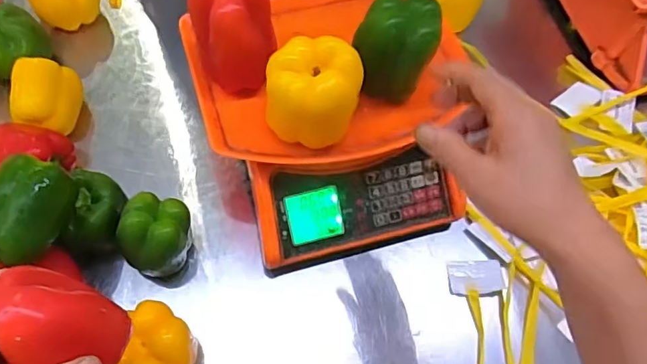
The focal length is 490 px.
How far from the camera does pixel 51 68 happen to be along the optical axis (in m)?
0.571

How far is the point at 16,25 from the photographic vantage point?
0.601 metres

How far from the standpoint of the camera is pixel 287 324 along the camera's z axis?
80.3cm

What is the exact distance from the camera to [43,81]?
1.846ft

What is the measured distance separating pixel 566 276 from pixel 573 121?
0.450 meters

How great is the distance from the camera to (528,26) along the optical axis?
0.877 meters

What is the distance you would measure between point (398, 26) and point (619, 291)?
27.6 cm

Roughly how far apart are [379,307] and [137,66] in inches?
20.23

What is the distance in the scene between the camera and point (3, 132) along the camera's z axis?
1.743 ft

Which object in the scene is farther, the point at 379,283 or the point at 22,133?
the point at 379,283

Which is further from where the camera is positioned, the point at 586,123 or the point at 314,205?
the point at 586,123

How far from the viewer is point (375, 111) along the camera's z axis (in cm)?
52.5

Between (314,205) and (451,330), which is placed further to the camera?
(451,330)

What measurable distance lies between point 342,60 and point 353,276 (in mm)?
443

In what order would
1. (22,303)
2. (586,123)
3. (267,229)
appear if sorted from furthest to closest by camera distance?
(586,123), (267,229), (22,303)

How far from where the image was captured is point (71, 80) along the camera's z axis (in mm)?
596

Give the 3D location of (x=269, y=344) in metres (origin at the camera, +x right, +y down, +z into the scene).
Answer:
(-0.092, 0.273, 0.798)

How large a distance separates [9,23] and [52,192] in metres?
0.300

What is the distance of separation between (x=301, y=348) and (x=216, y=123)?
0.463 metres

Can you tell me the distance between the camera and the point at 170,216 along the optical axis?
49.0 cm

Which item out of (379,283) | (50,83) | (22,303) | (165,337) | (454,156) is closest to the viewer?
(22,303)

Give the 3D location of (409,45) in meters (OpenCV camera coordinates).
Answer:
(0.075, -0.120, 0.458)

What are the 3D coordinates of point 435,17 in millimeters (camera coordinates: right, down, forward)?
(99, -147, 468)
